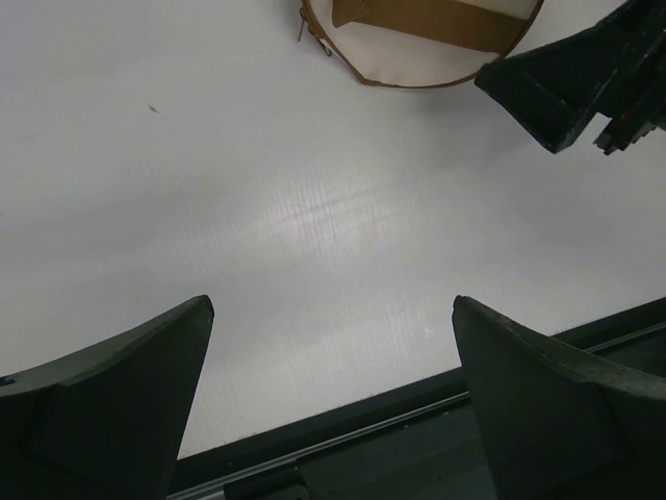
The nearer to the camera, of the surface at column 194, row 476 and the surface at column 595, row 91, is the surface at column 595, row 91.
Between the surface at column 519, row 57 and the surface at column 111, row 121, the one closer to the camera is the surface at column 519, row 57.
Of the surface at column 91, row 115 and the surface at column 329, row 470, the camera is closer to the surface at column 91, row 115.
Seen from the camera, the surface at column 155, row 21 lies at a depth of 291mm.
